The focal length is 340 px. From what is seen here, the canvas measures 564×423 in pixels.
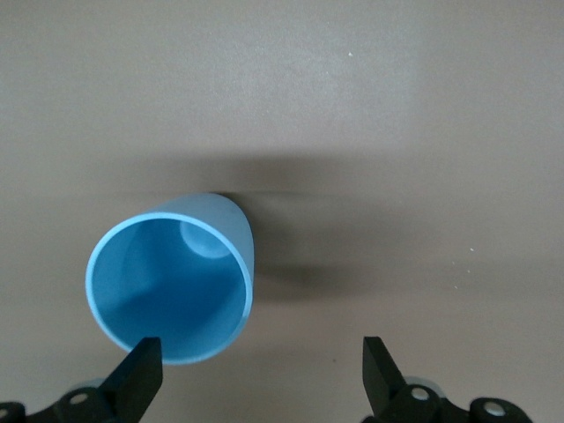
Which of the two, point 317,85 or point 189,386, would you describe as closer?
point 317,85

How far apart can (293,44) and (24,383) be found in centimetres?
36.1

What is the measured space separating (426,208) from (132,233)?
20.8 cm

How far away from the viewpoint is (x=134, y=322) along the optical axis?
0.19 meters

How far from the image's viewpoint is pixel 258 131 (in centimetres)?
24.2

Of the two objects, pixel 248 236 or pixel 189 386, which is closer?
pixel 248 236

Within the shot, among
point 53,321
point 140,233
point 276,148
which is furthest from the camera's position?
point 53,321

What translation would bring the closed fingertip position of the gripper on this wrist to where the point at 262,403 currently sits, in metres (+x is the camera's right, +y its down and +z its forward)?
(-0.010, 0.109, 0.145)

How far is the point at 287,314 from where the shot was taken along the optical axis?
11.18 inches

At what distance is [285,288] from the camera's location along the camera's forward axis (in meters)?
0.28

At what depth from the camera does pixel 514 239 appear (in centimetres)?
26.8

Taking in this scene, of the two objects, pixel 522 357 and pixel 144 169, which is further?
pixel 522 357

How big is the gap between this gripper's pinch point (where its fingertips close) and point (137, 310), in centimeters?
8.1

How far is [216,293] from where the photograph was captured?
0.781 feet

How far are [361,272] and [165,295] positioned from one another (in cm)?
14.9

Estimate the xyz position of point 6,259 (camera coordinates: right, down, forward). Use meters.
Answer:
(-0.219, 0.035, 0.267)

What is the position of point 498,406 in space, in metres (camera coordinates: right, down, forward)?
(0.059, 0.053, 0.094)

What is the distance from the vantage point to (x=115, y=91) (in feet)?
0.77

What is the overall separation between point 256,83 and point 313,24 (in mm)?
53

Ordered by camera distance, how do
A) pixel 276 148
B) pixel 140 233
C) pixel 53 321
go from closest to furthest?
1. pixel 140 233
2. pixel 276 148
3. pixel 53 321

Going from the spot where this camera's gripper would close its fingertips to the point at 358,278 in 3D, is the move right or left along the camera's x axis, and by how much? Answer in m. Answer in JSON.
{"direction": "right", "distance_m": 0.070}

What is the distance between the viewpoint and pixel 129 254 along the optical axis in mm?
205

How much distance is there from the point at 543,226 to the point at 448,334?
11.5 cm

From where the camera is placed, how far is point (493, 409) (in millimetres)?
94

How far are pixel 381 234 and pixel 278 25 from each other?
166mm

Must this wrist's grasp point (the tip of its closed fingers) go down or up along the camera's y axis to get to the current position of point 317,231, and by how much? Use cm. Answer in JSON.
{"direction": "up", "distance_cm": 5.0}

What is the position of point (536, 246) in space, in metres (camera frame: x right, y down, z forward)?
(0.200, 0.025, 0.270)
